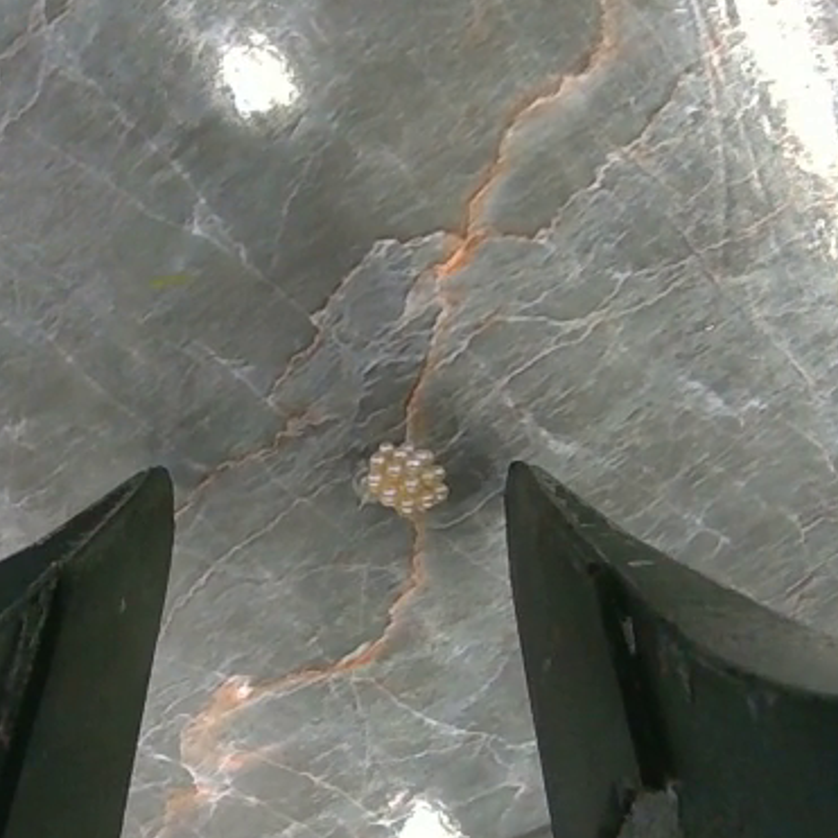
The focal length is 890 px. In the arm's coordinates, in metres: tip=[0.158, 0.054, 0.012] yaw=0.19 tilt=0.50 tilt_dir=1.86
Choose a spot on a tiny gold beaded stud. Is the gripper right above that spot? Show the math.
Tiny gold beaded stud: pixel (403, 482)
Going straight down, the gripper lands at: (340, 468)
Gap right in the image ≈ 0.011 m
Gap up in the image ≈ 0.003 m
Image right, in the arm's axes = (cos(yaw), sin(yaw)) = (cos(0.19), sin(0.19)) = (0.982, 0.189)
Image up, in the arm's axes = (-sin(yaw), cos(yaw)) = (-0.189, 0.982)
Move = gap right × image right + gap up × image up = 0.011 × (0.982, 0.189) + 0.003 × (-0.189, 0.982) = (0.010, 0.005) m
Target = tip + move = (0.158, 0.054) + (0.010, 0.005) = (0.168, 0.059) m
Distance to move = √(0.010² + 0.005²) = 0.011 m
Lined up (within 0.02 m)? 0.011 < 0.02, so yes
